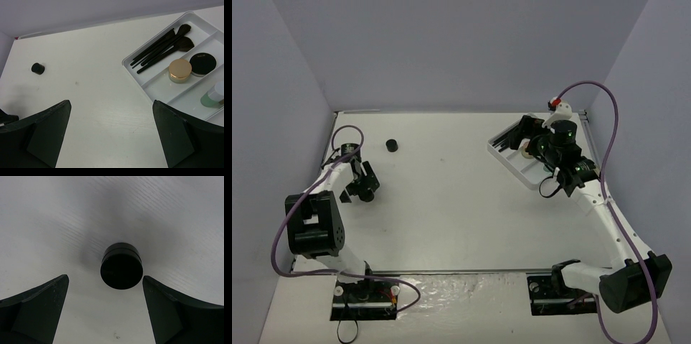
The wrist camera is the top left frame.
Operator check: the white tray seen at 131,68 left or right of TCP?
right
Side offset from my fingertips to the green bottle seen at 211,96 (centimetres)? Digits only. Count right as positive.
+20.8
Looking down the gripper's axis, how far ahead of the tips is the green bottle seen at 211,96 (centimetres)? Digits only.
8.4
